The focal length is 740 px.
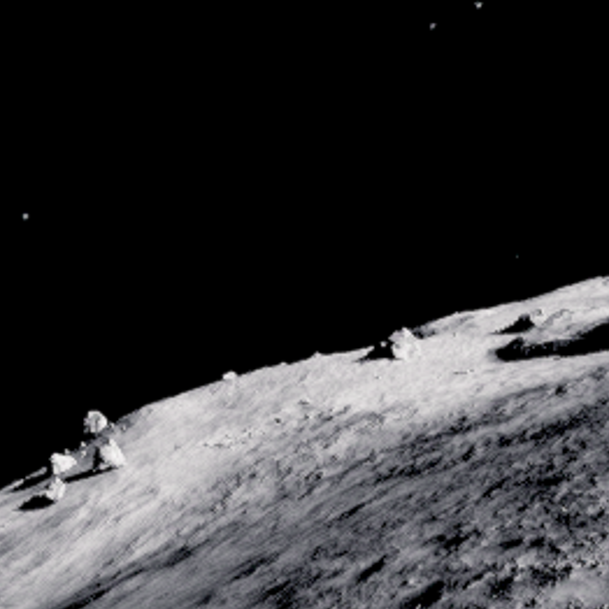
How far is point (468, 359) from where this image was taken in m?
74.5

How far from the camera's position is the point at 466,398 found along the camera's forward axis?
43881mm

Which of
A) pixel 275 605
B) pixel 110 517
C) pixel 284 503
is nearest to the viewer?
pixel 275 605

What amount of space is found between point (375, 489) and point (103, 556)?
869 inches

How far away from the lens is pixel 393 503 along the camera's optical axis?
15086mm

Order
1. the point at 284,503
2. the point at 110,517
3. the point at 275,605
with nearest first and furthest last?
1. the point at 275,605
2. the point at 284,503
3. the point at 110,517

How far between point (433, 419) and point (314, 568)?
94.6ft

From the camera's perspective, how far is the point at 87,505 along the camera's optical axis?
49982 mm

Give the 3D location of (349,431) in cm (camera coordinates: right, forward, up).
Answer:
(255, 4534, -813)

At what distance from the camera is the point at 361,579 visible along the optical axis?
27.7 feet

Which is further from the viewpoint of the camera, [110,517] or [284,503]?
[110,517]

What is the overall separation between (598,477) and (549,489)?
0.68 metres

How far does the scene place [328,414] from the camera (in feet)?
195

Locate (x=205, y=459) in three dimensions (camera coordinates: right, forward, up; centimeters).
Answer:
(-760, 5456, -1207)

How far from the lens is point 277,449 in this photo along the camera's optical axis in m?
48.6

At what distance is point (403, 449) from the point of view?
30.9 meters

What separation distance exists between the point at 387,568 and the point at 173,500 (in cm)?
3767

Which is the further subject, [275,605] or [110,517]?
[110,517]

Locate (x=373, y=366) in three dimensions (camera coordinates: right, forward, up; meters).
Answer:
(6.57, 77.81, -7.15)

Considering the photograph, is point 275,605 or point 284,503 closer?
point 275,605

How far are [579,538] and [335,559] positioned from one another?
482 centimetres

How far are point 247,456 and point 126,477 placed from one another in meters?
11.2

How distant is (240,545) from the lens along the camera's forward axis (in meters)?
20.4
